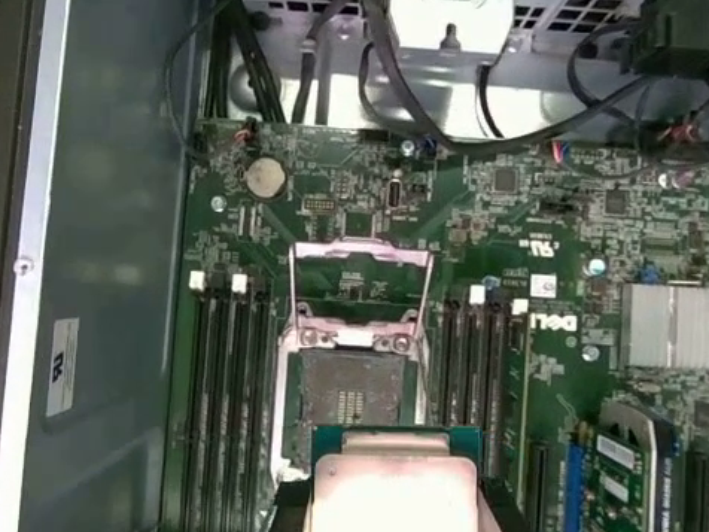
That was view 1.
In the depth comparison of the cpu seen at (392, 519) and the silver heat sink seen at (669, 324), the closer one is the cpu.
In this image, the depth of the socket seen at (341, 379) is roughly 29.6 centimeters.
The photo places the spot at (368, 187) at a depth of 30.4 centimeters.
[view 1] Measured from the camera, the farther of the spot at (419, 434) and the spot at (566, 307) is the spot at (566, 307).
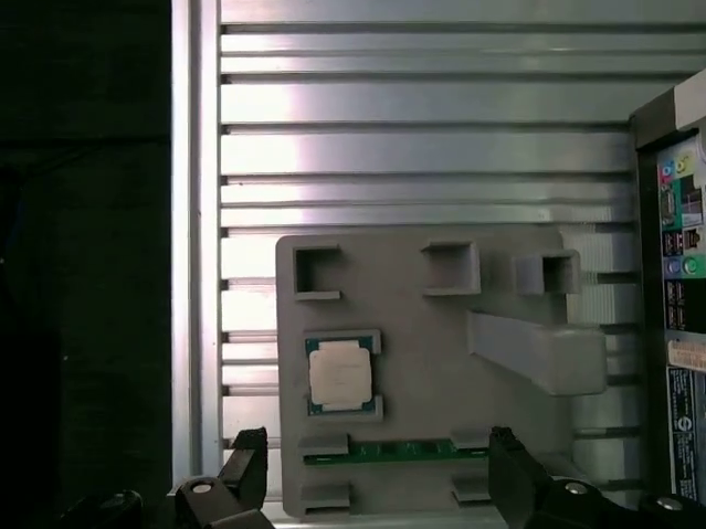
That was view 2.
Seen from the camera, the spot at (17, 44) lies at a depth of 116.8 centimeters.
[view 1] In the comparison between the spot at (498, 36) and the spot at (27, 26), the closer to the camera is the spot at (27, 26).
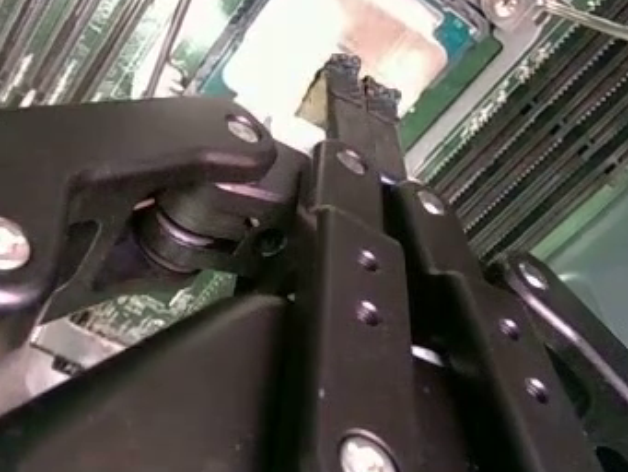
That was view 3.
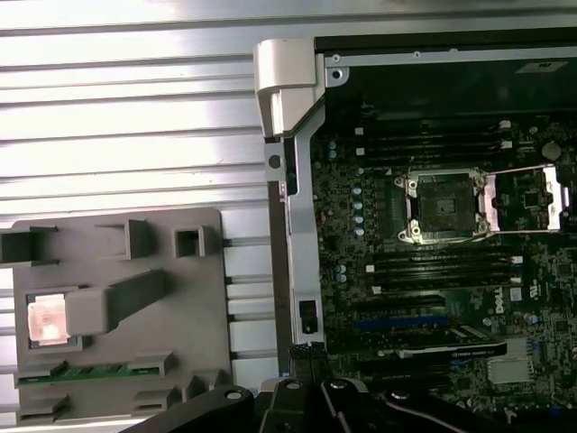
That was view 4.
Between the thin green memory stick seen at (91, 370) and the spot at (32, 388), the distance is 7.0 centimeters.
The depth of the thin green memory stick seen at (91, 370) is 35.6 centimeters.
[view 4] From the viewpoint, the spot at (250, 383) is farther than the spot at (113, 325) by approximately 13.3 centimeters.
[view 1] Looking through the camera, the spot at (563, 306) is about 30.1 centimeters away.
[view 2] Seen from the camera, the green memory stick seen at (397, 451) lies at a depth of 30.8 centimeters.
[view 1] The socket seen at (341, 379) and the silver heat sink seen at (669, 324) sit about 16.6 centimeters from each other.
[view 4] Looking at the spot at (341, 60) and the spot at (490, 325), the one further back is the spot at (490, 325).
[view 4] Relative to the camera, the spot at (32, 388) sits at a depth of 36.4 centimeters.
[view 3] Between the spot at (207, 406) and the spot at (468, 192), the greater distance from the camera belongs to the spot at (468, 192).
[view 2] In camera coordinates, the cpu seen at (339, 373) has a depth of 30.9 centimeters.
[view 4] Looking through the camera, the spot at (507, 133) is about 35.1 centimeters away.
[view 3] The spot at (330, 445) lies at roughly 6.4 centimeters from the camera.
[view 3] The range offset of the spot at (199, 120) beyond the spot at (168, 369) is 3.5 centimeters.
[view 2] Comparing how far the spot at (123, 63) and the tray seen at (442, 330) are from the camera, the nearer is the tray seen at (442, 330).
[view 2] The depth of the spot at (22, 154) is 112.6 centimeters.
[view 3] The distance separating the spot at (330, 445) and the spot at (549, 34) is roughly 14.1 centimeters.
